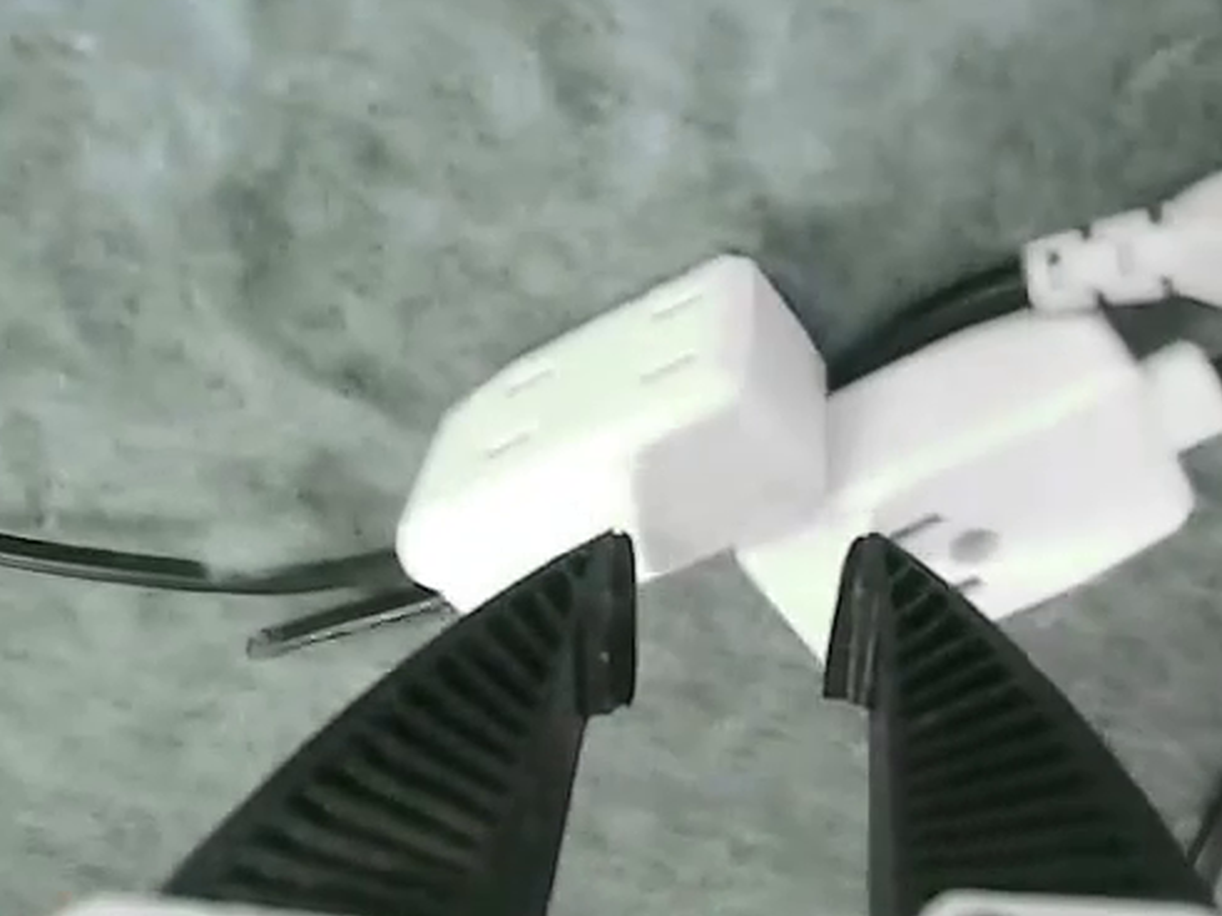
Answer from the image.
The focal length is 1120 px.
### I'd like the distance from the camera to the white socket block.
12.9 centimetres

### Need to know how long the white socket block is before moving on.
6.0 centimetres

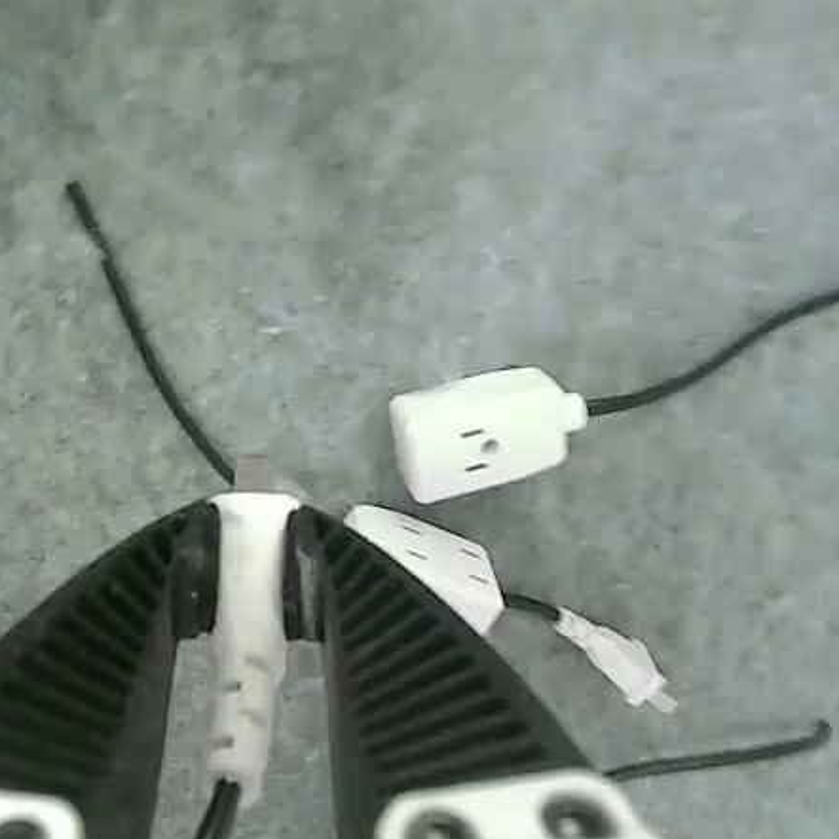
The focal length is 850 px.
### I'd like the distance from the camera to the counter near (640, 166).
26.0 centimetres

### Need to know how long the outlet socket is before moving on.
6.3 centimetres

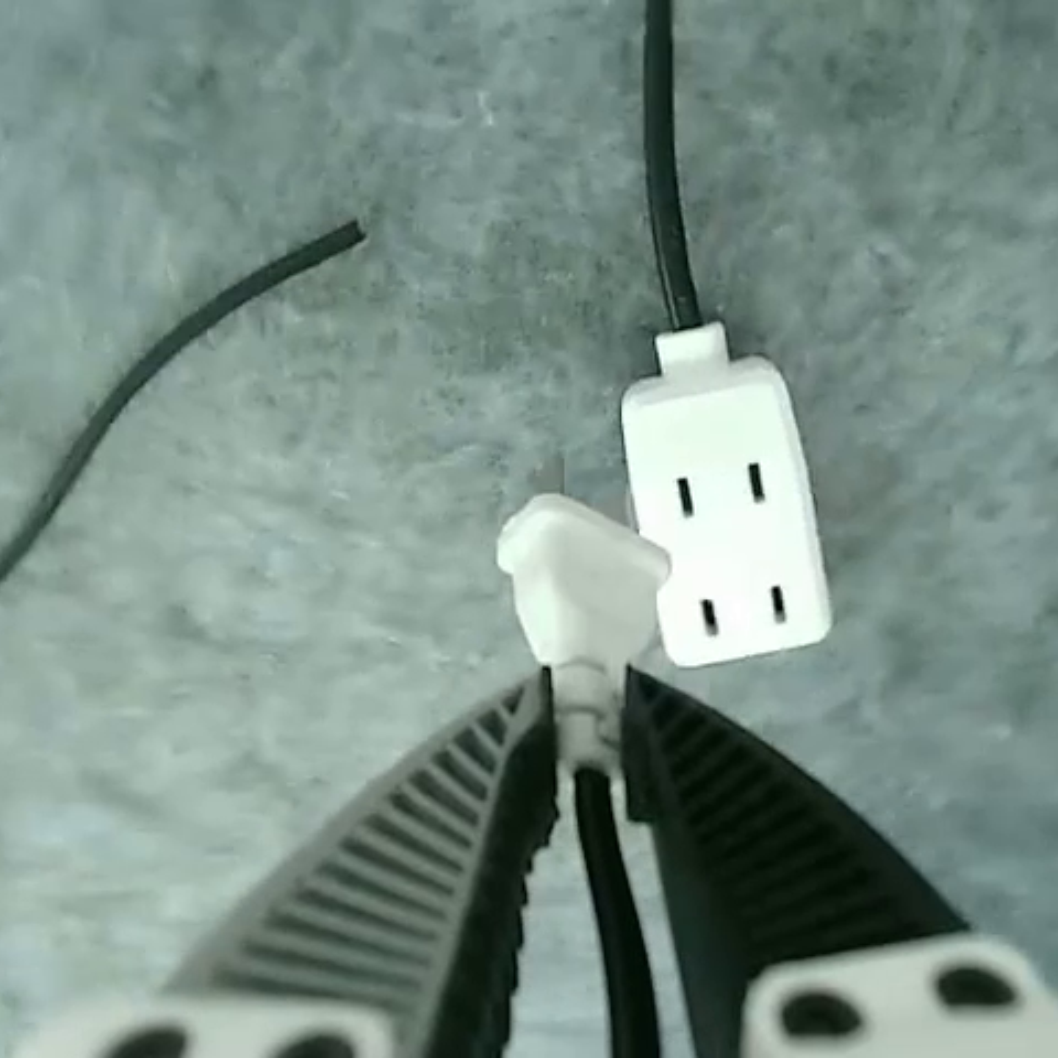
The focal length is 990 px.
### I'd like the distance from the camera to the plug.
13.7 centimetres

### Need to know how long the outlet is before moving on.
5.7 centimetres

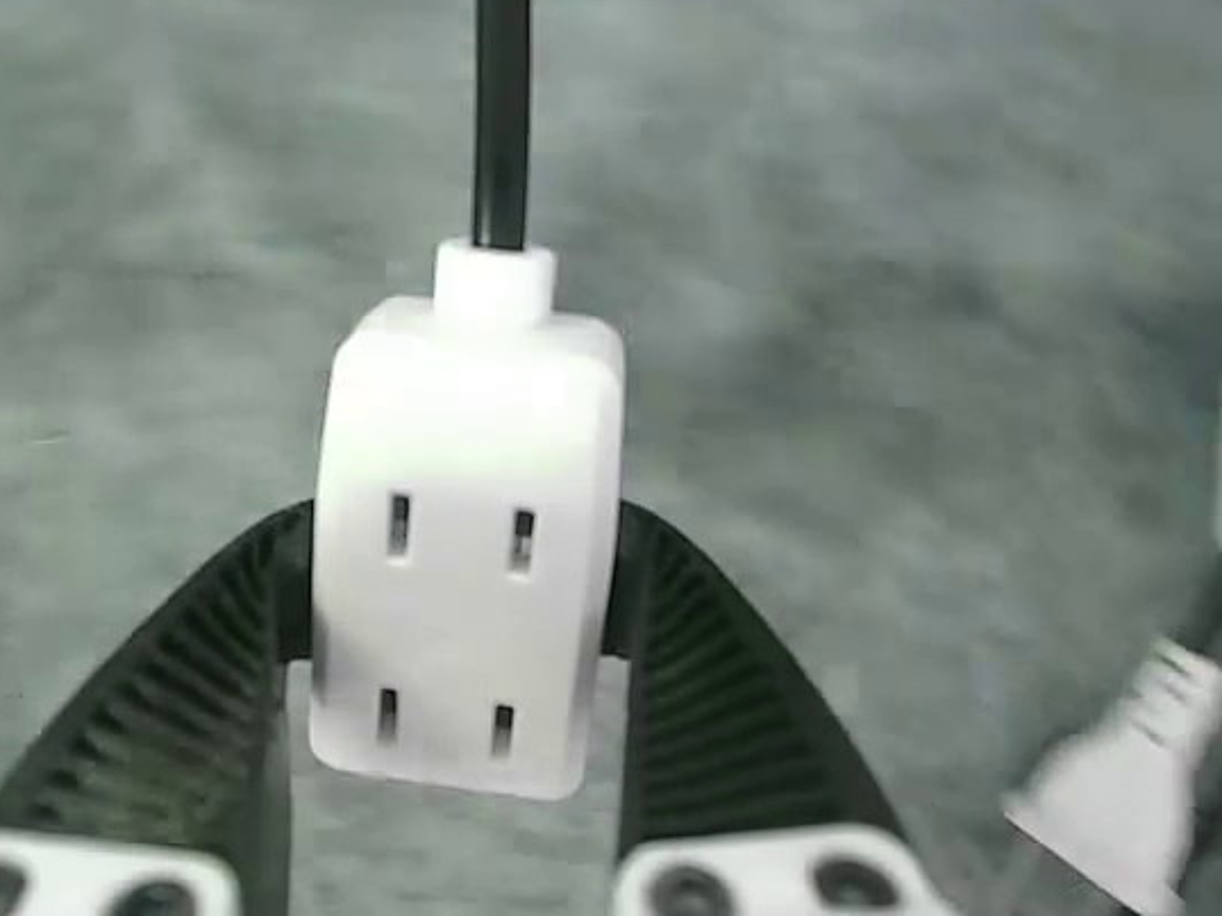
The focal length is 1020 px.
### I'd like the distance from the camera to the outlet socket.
10.2 centimetres

